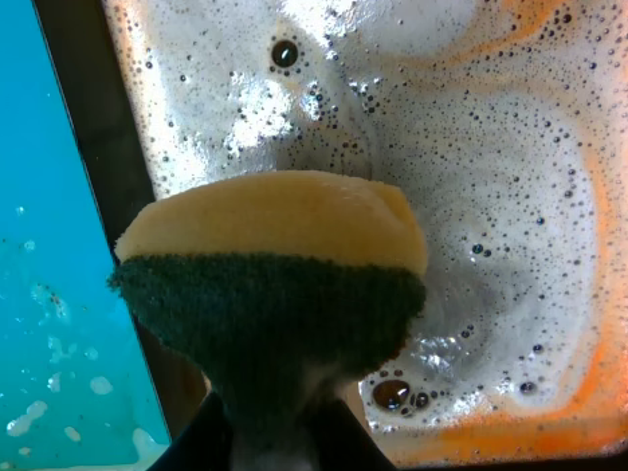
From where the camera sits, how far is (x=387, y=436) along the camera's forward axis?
19.4 cm

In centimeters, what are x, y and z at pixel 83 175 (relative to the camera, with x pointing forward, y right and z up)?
(16.7, -9.3, 2.4)

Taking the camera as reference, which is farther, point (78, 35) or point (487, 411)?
point (487, 411)

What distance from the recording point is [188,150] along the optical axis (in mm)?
158

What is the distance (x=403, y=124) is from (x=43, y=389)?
20.4cm

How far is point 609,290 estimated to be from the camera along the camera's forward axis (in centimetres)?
17.1

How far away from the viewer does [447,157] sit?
158 millimetres

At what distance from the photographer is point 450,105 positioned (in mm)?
153

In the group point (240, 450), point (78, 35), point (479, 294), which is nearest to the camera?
point (240, 450)

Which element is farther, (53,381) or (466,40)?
(53,381)

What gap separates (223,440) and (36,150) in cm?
15.2

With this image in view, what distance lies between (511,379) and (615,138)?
0.319ft

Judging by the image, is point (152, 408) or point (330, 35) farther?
point (152, 408)

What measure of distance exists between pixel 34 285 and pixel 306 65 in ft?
0.492

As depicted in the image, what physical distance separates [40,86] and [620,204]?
0.216m

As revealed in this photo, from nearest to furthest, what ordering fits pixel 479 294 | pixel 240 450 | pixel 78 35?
pixel 240 450 < pixel 78 35 < pixel 479 294

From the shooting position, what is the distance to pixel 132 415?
0.202m

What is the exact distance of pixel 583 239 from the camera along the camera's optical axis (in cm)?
16.5

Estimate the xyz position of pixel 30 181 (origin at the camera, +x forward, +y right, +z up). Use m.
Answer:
(0.169, -0.117, 0.022)

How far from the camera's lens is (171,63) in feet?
0.490

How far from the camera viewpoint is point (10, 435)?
209 millimetres

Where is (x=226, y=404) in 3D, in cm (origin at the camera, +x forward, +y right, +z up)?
(7.5, -1.5, -3.0)

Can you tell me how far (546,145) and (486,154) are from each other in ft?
0.065
